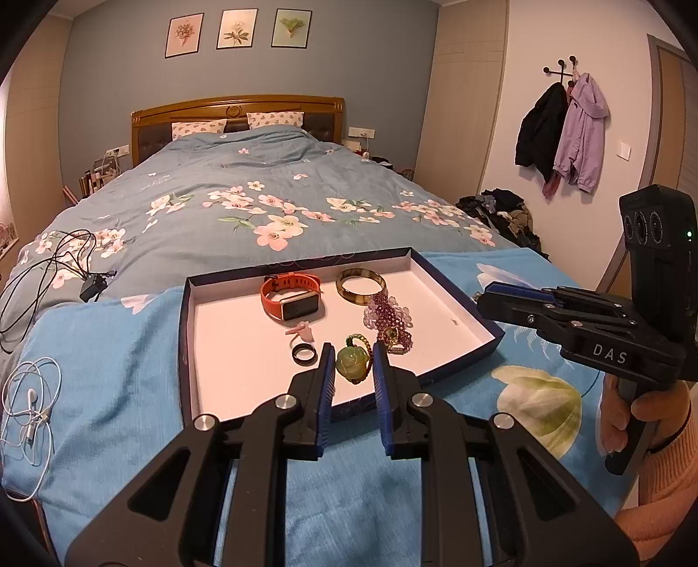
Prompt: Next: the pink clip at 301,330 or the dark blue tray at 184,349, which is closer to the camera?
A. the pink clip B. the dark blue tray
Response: B

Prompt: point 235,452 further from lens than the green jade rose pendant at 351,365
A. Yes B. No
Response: B

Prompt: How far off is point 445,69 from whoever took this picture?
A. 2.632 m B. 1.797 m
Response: B

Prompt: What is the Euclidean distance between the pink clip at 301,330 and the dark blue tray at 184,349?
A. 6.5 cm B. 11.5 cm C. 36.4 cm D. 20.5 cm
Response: B

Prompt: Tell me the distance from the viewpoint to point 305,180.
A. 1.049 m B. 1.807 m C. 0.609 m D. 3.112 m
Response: A

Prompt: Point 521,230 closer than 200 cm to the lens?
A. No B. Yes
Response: B

